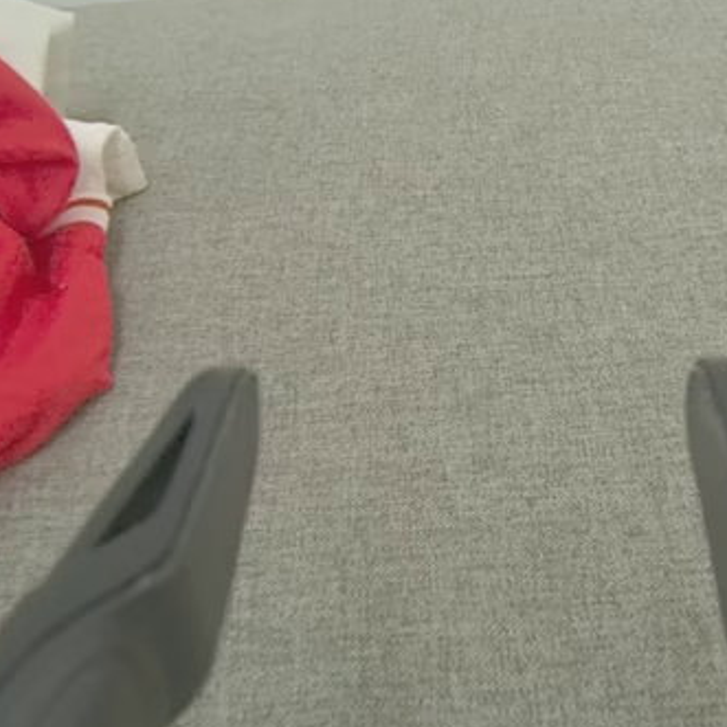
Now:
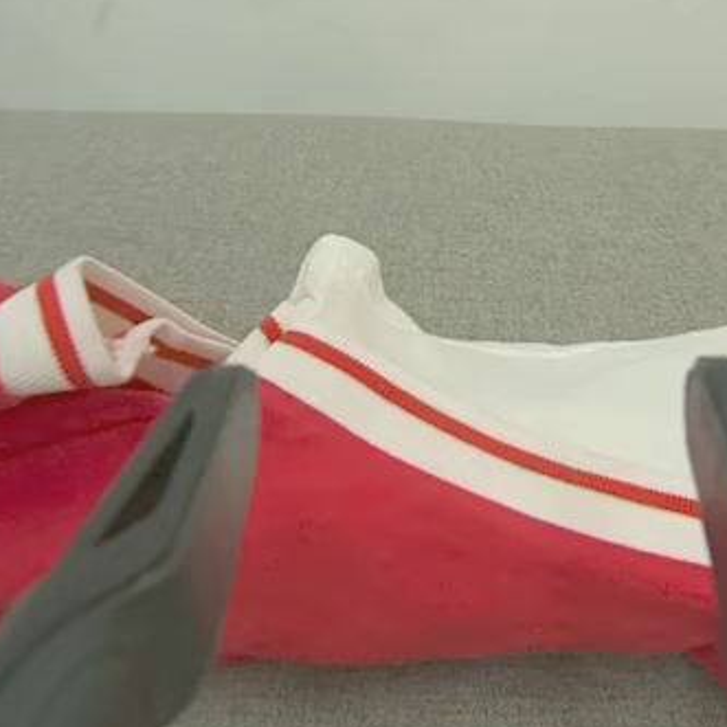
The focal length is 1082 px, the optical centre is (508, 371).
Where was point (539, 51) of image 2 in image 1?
out of view
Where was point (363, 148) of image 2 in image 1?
out of view
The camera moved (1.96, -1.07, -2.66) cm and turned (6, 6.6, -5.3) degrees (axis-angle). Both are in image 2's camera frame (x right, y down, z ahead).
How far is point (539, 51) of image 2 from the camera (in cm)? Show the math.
Match in image 1: out of view, so can't triangulate
Estimated depth ≈ 63.4 cm
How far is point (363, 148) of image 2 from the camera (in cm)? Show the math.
Match in image 1: out of view, so can't triangulate
Estimated depth ≈ 43.9 cm
